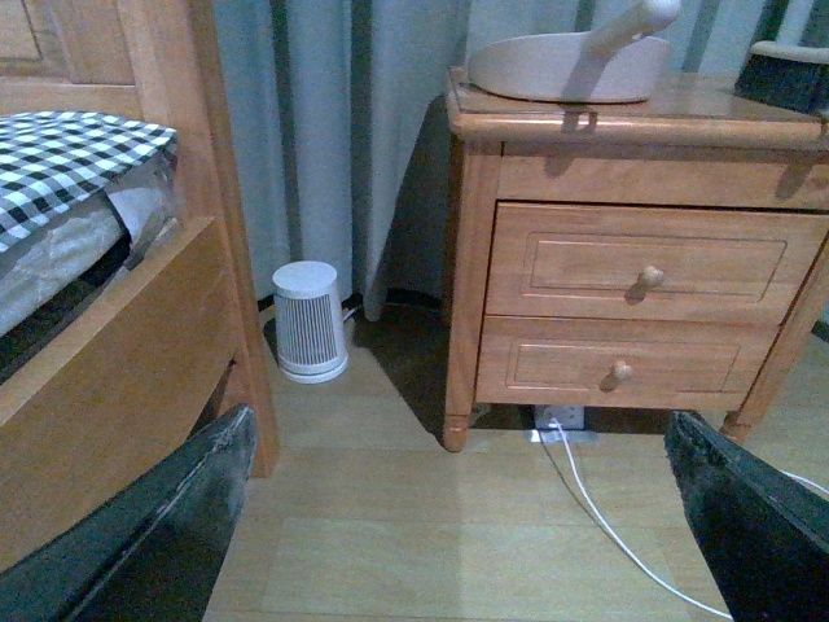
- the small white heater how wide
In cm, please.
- Around 12.0 cm across.
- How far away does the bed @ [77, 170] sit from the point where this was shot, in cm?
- Maybe 36.6 cm.
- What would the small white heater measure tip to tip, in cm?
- Estimated 22.3 cm.
